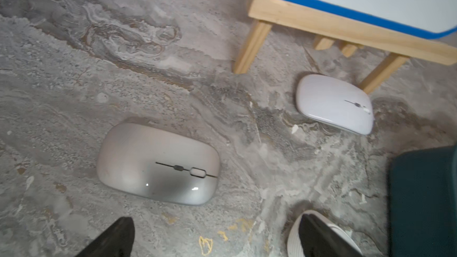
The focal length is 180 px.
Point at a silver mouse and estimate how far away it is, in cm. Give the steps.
Location: (155, 164)
Edges: (100, 149), (217, 180)
Apparent span = √((217 - 100)² + (180 - 149)²) = 121 px
True span ≈ 10.5 cm
Depth = focal length × true span / apparent span = 180 × 10.5 / 121 = 15.6 cm
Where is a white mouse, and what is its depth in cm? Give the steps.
Location: (332, 102)
Edges: (297, 89), (373, 115)
Apparent span = √((373 - 297)² + (115 - 89)²) = 80 px
True span ≈ 9.8 cm
Depth = focal length × true span / apparent span = 180 × 9.8 / 80 = 22.1 cm
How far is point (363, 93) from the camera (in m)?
0.22
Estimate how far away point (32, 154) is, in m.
0.15
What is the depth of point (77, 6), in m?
0.18
